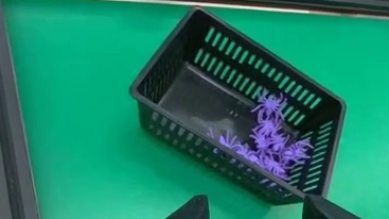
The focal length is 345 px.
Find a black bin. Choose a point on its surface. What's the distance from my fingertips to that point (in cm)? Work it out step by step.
Where the fingertips would meet: pixel (256, 213), depth ≈ 11.0 cm
Black bin: pixel (238, 106), depth ≈ 31.3 cm
Ahead = object depth - fingertip depth = 31.3 - 11.0 = 20.3 cm
Right of the fingertips ≈ 0.2 cm
Down from the fingertips ≈ -6.1 cm
Distance = √(ahead² + right² + down²) = √(20.3² + 0.2² + (-6.1)²) = 21.2 cm
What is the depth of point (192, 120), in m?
0.29
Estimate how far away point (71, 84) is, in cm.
25.4
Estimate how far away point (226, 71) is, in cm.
30.3
